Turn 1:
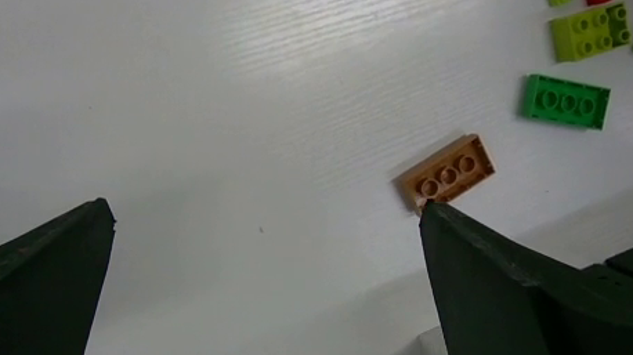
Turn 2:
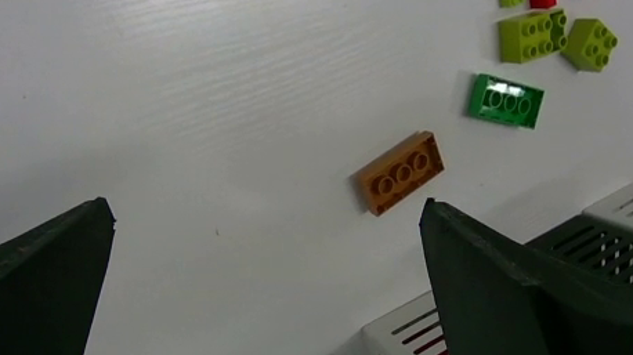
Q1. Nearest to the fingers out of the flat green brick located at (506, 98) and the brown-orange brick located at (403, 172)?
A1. brown-orange brick

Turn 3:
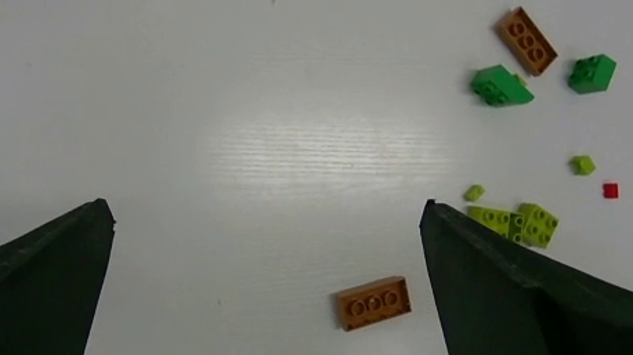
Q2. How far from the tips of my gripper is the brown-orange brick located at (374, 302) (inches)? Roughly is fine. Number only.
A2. 14

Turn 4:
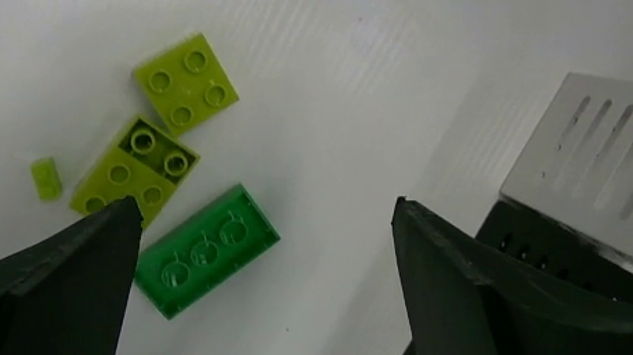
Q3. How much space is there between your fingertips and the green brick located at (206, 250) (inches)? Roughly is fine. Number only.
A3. 4

